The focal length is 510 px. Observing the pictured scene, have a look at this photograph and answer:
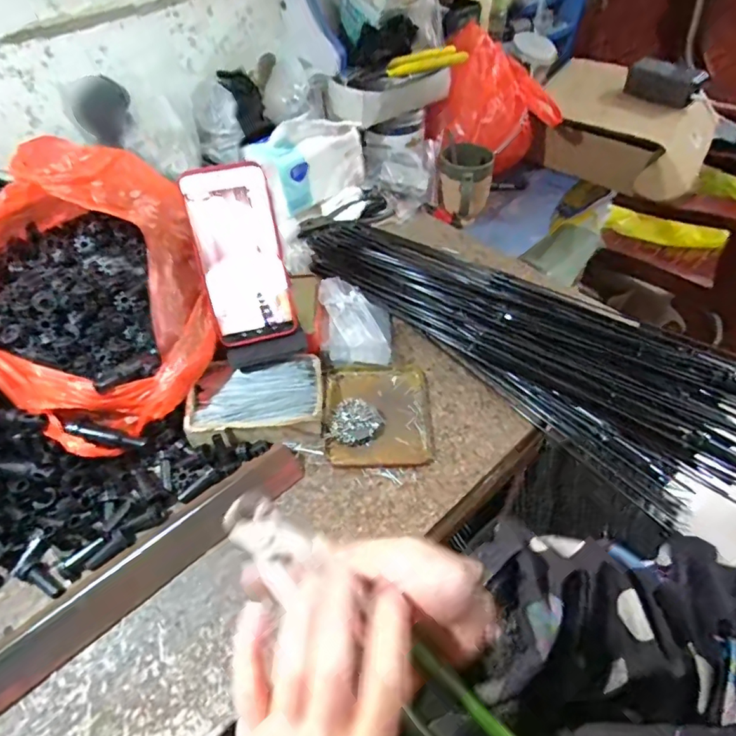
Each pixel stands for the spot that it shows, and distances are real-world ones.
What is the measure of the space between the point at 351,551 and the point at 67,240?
0.46 m

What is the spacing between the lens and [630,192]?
0.95 m

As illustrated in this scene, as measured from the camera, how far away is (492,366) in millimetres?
548

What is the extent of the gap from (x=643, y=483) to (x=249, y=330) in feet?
1.30

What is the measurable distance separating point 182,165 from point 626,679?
0.70 m

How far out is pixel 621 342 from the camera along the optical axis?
0.55 meters

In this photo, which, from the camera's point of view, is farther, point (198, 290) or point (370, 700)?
point (198, 290)

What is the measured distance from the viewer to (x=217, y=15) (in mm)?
717

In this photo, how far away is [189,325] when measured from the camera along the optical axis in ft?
1.54

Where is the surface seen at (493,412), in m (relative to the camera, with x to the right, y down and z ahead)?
(0.130, 0.046, 0.526)

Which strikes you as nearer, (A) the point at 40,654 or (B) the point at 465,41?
(A) the point at 40,654

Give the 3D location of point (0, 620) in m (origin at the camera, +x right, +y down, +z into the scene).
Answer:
(-0.285, 0.197, 0.395)

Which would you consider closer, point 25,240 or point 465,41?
point 25,240

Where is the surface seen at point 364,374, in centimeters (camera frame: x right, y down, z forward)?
(-0.4, 0.7, 55.1)

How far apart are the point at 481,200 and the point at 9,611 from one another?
78.5 centimetres

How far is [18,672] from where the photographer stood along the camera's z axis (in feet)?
1.21

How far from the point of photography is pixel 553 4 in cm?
114.4

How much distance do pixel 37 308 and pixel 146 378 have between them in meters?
0.12

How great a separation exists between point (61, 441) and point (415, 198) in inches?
22.83

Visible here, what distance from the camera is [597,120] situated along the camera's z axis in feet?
3.82

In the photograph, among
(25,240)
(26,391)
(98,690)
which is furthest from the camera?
(25,240)

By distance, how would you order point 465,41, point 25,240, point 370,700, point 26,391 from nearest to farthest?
point 370,700
point 26,391
point 25,240
point 465,41

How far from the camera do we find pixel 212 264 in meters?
0.48
